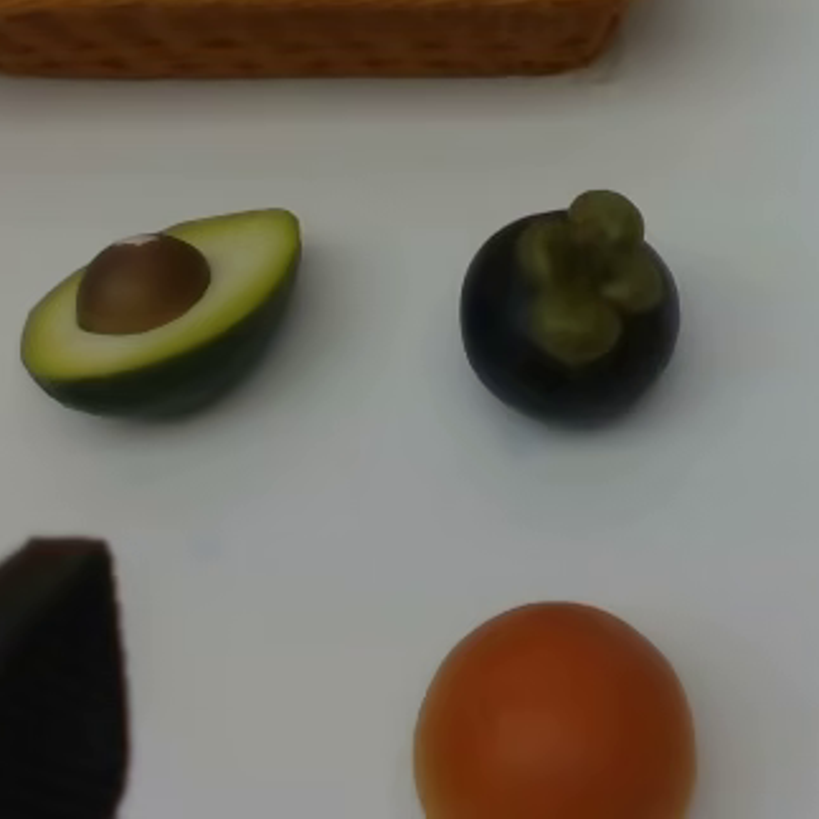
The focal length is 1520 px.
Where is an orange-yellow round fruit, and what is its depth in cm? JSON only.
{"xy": [551, 716], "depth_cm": 33.2}
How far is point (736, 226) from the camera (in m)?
0.51
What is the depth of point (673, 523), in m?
0.43
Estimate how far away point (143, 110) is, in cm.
56.4
